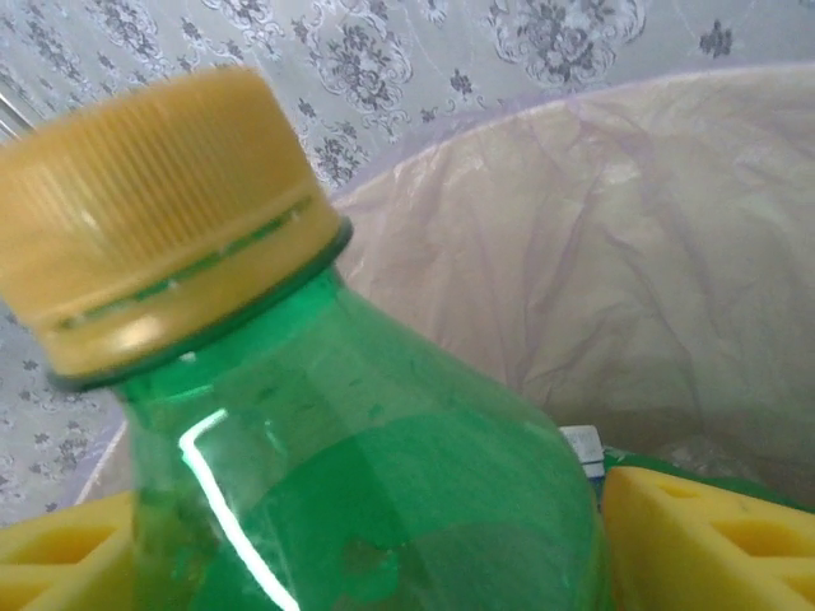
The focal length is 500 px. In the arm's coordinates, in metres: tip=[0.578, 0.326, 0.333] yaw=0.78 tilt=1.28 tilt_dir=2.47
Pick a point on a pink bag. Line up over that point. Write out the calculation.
Pink bag: pixel (613, 255)
Spot straight below the gripper: (414, 494)
Offset right in the image ≈ 0.064 m
Offset up in the image ≈ 0.122 m
Image right, in the arm's axes = (cos(yaw), sin(yaw)) = (cos(0.78), sin(0.78)) = (0.711, 0.703)
Image up, in the arm's axes = (-sin(yaw), cos(yaw)) = (-0.703, 0.711)
Move = offset right * image right + offset up * image up = 0.064 * (0.711, 0.703) + 0.122 * (-0.703, 0.711) = (-0.040, 0.132) m
New position = tip + move = (0.578, 0.326) + (-0.040, 0.132) = (0.538, 0.458) m
Distance to move = sqrt((-0.040)^2 + 0.132^2) = 0.138 m
Already lined up (within 0.02 m)? 0.138 >= 0.02, so no
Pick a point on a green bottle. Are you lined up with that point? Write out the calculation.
Green bottle: pixel (382, 484)
Spot straight below the gripper: (414, 494)
Offset right in the image ≈ 0.008 m (as if seen from straight overhead; perspective puts the point's pixel left of the landing spot)
Offset up in the image ≈ -0.013 m (as if seen from straight overhead; perspective puts the point's pixel above the landing spot)
Image right, in the arm's axes = (cos(yaw), sin(yaw)) = (cos(0.78), sin(0.78)) = (0.711, 0.703)
Image up, in the arm's axes = (-sin(yaw), cos(yaw)) = (-0.703, 0.711)
Move = offset right * image right + offset up * image up = 0.008 * (0.711, 0.703) + (-0.013) * (-0.703, 0.711) = (0.015, -0.004) m
New position = tip + move = (0.578, 0.326) + (0.015, -0.004) = (0.593, 0.322) m
Distance to move = sqrt(0.015^2 + (-0.004)^2) = 0.016 m
Lined up (within 0.02 m)? 0.016 < 0.02, so yes
